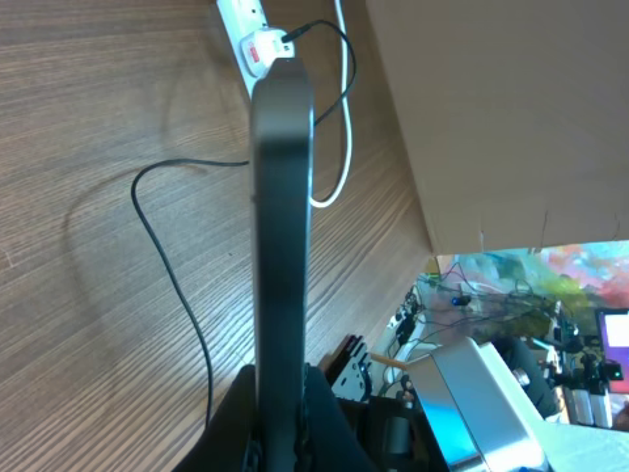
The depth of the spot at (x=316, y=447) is 2.4 in.
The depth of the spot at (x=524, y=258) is 94.3 in.
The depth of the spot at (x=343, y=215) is 27.7 in.
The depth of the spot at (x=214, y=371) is 18.2 in.
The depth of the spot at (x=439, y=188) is 36.3 in.
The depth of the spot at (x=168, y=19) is 17.8 in.
